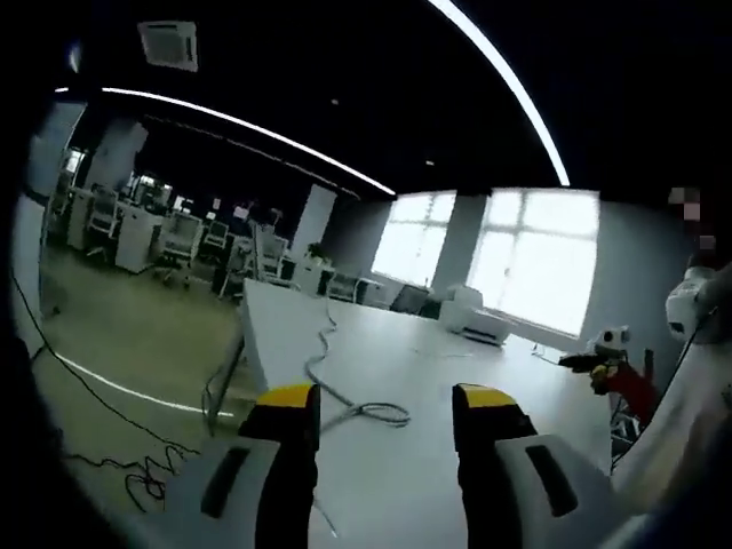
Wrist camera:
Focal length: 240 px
Query: As seen in the photo, which lies farther from the camera: the surface at [502, 285] or the surface at [423, 341]?
1. the surface at [502, 285]
2. the surface at [423, 341]
Result: 1
Query: Which is closest to the camera between the surface at [305, 193] and the surface at [436, 279]?
1. the surface at [305, 193]
2. the surface at [436, 279]
Result: 2
Query: Need depth of the surface at [516, 212] from the camera.
1. 4.18 m
2. 2.88 m
Result: 2
Query: Based on this photo, what's the distance between the surface at [323, 334] and the surface at [547, 432]?
1. 0.37 m
2. 0.55 m
Result: 2
Query: how far away is the surface at [502, 285] from the surface at [305, 193]
1. 2.52 m
2. 4.76 m
3. 9.01 m
Result: 2
Query: How far into the scene is the surface at [323, 334], counting from the camera?
1. 0.31 m
2. 0.09 m
3. 0.17 m
4. 0.56 m
Result: 4
Query: Tell me the distance from the viewpoint to the surface at [547, 432].
1. 0.58 m
2. 0.29 m
3. 0.15 m
Result: 2
Query: I'm wondering how far the surface at [516, 212] is from the surface at [423, 341].
1. 4.61 m
2. 2.87 m
3. 1.12 m
4. 1.79 m
Result: 2
